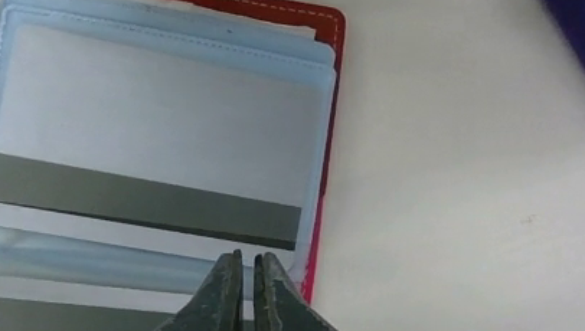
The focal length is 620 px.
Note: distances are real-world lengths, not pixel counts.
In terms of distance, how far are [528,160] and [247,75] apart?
0.341 ft

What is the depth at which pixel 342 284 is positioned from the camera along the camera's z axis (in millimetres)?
194

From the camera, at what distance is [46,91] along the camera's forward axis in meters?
0.16

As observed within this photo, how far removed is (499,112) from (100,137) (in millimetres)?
132

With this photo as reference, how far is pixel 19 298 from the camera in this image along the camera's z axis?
161 millimetres

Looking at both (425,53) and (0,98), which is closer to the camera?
(0,98)

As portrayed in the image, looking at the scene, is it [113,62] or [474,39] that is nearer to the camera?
[113,62]

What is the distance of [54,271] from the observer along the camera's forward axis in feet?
0.54

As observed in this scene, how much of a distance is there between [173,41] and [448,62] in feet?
0.30

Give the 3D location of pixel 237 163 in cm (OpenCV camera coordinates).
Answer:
(-1.6, 0.0, 17.8)

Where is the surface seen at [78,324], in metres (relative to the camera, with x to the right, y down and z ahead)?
(-0.059, 0.044, 0.165)

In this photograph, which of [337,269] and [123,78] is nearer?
[123,78]

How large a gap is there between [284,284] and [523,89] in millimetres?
138

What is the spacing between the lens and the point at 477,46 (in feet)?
0.71

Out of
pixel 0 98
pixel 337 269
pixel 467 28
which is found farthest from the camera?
pixel 467 28

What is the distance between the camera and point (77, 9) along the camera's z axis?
6.62 inches

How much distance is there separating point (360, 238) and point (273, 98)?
52 mm

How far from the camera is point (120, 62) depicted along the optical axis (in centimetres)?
17.0

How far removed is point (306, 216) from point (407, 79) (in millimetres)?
59

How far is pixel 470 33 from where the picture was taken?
8.49 inches

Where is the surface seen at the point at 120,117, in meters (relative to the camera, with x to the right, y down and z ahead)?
(-0.047, -0.013, 0.169)

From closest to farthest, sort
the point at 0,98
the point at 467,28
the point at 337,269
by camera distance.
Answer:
the point at 0,98
the point at 337,269
the point at 467,28

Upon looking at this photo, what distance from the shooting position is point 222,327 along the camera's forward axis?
95 mm
